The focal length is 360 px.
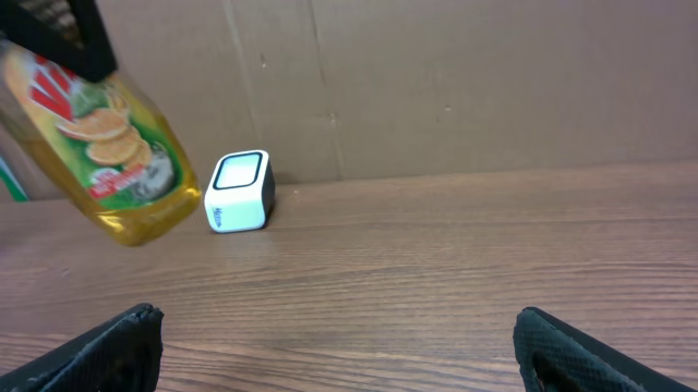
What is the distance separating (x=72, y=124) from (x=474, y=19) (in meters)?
0.510

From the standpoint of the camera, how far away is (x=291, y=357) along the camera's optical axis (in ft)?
1.038

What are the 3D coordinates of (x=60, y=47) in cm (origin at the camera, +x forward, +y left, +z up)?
(15.2, 12.4, 6.4)

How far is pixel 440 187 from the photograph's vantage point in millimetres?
574

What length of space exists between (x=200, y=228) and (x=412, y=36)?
449 mm

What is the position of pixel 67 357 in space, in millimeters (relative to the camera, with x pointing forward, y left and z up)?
(65, 51, -30)

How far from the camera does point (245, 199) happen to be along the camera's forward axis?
0.520 m

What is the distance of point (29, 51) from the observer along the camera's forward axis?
15.2cm

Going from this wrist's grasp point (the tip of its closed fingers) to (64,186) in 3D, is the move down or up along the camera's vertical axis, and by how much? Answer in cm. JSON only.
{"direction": "up", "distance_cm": 3.9}

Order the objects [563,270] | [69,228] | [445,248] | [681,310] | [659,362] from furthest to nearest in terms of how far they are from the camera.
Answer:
[69,228] > [445,248] > [563,270] > [681,310] > [659,362]

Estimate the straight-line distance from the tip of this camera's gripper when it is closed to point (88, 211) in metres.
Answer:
0.171

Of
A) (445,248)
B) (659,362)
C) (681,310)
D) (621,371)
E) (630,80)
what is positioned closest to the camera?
(621,371)

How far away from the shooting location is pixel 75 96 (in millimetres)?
164

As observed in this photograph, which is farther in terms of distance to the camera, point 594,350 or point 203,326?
point 203,326

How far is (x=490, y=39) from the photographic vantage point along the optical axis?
0.511 metres

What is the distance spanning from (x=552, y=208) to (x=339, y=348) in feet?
1.115

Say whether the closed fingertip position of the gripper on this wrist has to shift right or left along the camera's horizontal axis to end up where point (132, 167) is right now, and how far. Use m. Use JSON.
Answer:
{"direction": "left", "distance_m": 0.114}

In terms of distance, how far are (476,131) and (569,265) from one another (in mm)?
274

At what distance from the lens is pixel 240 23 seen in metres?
0.570

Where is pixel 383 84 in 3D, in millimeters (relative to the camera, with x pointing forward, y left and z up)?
(570, -60, 178)

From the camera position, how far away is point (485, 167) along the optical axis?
0.599 meters

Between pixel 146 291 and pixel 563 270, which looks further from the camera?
pixel 146 291

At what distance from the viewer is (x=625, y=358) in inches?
2.59

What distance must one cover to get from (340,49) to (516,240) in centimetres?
38.0

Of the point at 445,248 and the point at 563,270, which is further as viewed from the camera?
the point at 445,248

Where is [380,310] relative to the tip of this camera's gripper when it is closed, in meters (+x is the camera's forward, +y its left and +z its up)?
(0.256, -0.034, -0.081)

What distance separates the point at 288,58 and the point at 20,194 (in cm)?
85.6
